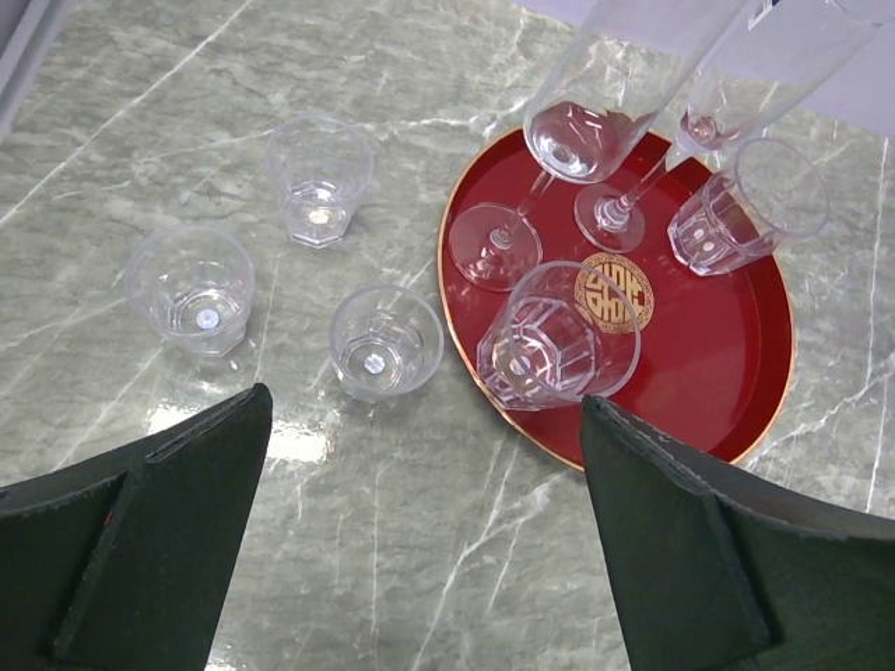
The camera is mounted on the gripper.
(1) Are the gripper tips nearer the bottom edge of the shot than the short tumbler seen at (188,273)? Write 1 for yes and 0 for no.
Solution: 1.
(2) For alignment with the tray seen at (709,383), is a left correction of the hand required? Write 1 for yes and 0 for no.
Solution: 0
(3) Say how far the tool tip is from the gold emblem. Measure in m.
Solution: About 0.232 m.
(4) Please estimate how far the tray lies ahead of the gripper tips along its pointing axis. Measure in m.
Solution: About 0.170 m.
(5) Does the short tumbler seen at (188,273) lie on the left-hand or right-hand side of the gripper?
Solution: Left.
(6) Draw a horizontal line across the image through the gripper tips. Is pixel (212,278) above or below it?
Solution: Above.
